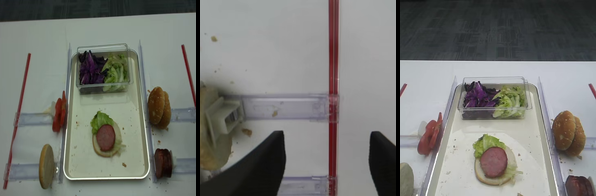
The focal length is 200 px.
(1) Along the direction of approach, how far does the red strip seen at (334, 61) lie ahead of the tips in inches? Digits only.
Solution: 4.8
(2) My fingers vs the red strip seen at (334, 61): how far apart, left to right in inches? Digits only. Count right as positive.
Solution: 0.3
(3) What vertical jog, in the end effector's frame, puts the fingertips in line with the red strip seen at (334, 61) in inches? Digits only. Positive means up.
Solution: 0.9
